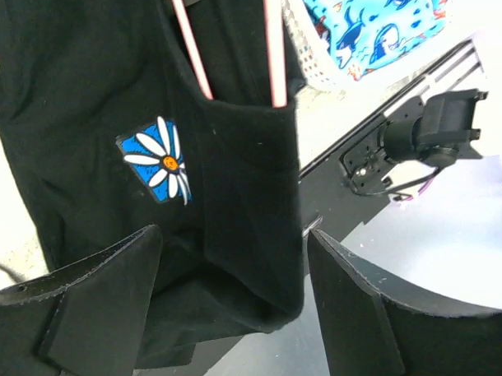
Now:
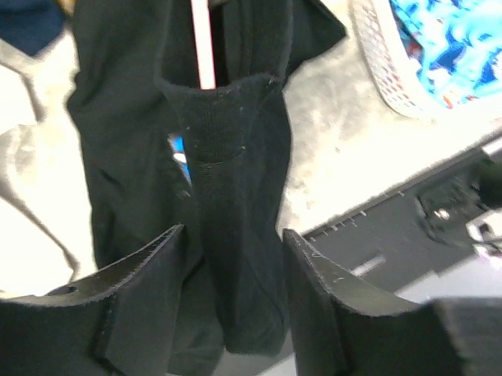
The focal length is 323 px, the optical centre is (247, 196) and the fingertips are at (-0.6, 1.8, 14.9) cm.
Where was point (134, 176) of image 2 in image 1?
[82, 182]
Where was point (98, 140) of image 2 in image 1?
[36, 151]
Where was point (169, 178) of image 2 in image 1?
[122, 180]
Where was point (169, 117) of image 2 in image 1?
[114, 120]
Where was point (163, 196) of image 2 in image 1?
[117, 198]
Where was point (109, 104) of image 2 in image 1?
[45, 113]
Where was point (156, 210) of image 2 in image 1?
[112, 213]
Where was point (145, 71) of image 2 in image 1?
[82, 75]
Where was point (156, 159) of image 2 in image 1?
[105, 163]
